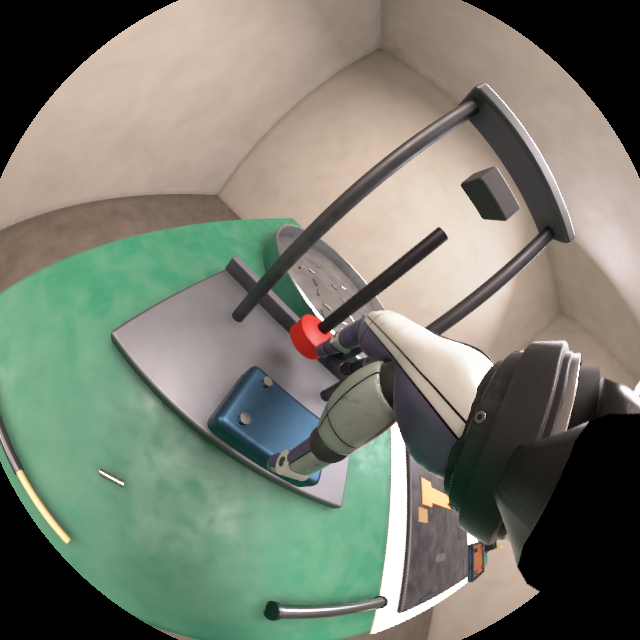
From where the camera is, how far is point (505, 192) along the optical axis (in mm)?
117

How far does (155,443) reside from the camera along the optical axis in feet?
0.394

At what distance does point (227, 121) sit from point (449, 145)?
87.06 inches

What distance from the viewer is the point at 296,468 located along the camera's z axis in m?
0.094

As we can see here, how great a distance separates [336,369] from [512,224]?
2.794 metres

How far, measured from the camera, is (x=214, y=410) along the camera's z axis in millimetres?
171

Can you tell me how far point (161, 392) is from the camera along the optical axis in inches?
5.54

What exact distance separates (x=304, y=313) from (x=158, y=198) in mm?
2004

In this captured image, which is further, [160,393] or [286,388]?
[286,388]

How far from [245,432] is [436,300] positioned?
2.514m

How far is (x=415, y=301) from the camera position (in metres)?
2.263

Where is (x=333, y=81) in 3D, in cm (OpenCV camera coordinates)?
(15.0, -265.8, 124.8)

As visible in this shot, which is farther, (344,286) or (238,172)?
(238,172)

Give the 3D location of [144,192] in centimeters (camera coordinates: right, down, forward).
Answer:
(-151.3, -109.9, 112.7)

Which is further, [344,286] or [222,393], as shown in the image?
[344,286]

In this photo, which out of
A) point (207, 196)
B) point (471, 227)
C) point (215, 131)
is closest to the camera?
point (215, 131)

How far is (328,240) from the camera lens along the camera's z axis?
2169 millimetres

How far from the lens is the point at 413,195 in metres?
1.758

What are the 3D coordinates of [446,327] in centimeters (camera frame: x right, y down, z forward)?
(14.2, 0.8, 20.7)

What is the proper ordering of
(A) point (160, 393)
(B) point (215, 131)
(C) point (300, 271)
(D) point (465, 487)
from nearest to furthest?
(D) point (465, 487) < (A) point (160, 393) < (C) point (300, 271) < (B) point (215, 131)

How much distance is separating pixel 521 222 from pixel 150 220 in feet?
12.224

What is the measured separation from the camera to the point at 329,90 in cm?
132.3

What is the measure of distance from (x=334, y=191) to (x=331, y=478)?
7.536 ft
